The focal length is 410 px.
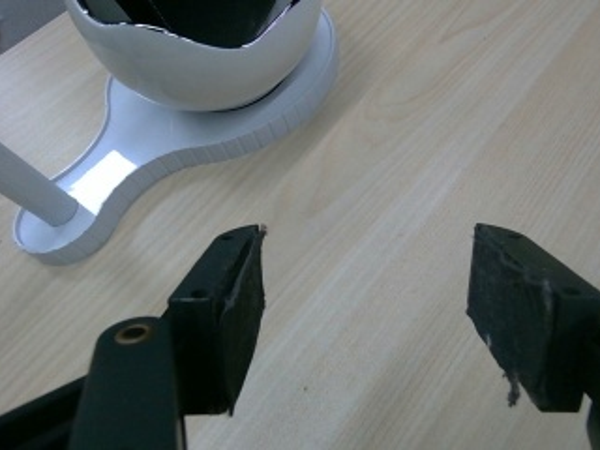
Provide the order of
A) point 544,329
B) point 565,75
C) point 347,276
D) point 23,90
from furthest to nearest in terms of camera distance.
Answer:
1. point 23,90
2. point 565,75
3. point 347,276
4. point 544,329

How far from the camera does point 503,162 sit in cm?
20.8

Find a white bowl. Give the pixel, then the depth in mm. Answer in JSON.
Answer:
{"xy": [209, 64], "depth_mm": 197}

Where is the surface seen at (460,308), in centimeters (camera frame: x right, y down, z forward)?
(7.2, 3.7, 17.6)

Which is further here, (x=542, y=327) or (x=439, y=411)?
(x=439, y=411)

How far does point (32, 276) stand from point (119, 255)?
0.174ft

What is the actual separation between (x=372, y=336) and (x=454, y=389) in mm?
40

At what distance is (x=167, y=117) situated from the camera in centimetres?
26.6

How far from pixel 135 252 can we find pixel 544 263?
21.2 cm

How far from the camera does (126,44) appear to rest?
194mm

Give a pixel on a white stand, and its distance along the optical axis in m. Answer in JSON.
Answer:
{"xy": [173, 141], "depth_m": 0.254}

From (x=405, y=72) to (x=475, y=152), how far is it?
79mm

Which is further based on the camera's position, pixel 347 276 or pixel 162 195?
pixel 162 195

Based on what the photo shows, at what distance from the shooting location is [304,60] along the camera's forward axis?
263mm

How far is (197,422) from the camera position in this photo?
0.179 metres

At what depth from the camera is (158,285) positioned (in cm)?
22.0

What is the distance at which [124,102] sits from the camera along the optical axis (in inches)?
11.26

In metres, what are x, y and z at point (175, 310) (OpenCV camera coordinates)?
(-0.021, 0.015, 0.073)

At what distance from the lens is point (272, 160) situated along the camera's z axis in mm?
246
